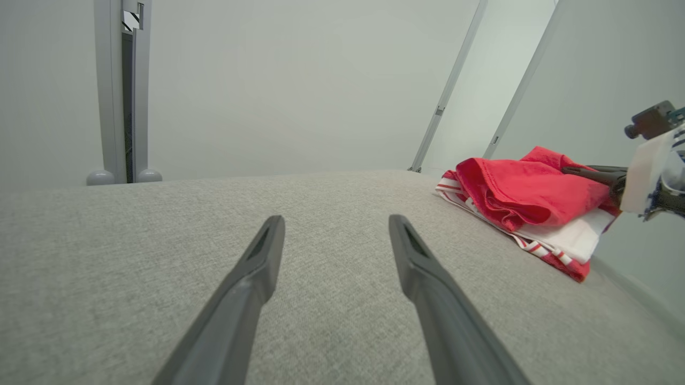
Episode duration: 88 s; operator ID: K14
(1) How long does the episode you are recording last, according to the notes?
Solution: 88 s
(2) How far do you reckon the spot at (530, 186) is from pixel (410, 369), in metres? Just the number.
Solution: 0.303
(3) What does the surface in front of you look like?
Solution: A plain, speckled grey surface
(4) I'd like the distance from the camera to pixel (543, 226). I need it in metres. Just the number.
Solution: 0.288
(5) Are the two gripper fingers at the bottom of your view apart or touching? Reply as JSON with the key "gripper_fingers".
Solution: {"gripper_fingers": "apart"}
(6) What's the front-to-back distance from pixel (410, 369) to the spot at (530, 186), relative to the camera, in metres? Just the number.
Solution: 0.206
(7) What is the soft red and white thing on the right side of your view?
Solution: Folded fabric
